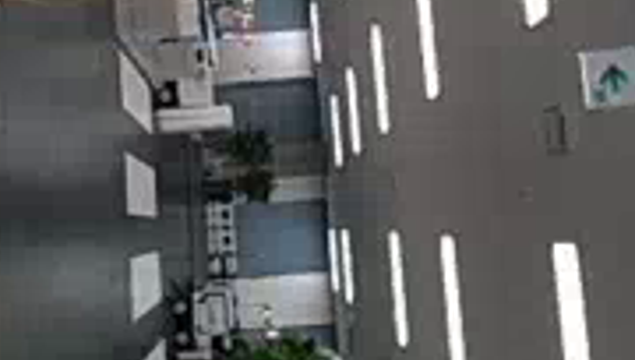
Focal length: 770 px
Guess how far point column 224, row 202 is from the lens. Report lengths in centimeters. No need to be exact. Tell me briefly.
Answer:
Relative to the camera, point column 224, row 202 sits at a depth of 1090 centimeters.
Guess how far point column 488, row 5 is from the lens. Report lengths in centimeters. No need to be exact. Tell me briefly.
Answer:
Relative to the camera, point column 488, row 5 sits at a depth of 514 centimeters.
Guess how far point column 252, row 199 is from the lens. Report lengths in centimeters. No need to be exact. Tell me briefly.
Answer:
Relative to the camera, point column 252, row 199 sits at a depth of 1098 centimeters.
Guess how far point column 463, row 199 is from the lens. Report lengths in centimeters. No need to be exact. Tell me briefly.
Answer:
Relative to the camera, point column 463, row 199 sits at a depth of 618 centimeters.
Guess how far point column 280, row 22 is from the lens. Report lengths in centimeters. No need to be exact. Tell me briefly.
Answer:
Relative to the camera, point column 280, row 22 sits at a depth of 1071 centimeters.
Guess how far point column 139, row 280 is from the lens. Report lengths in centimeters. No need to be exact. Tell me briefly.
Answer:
Relative to the camera, point column 139, row 280 sits at a depth of 700 centimeters.
